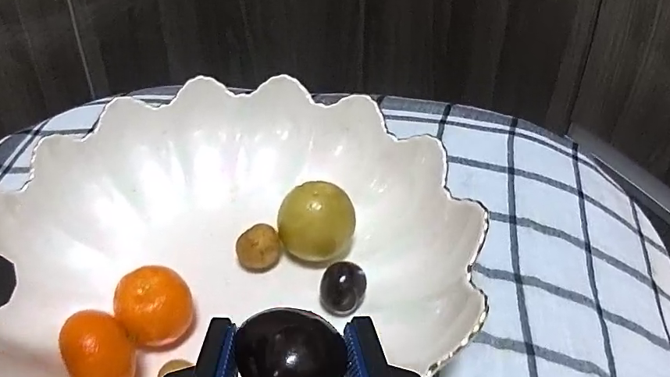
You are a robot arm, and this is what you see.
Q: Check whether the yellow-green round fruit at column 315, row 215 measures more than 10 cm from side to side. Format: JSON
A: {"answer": false}
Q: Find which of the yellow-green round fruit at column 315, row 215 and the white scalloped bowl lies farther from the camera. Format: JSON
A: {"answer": "white scalloped bowl"}
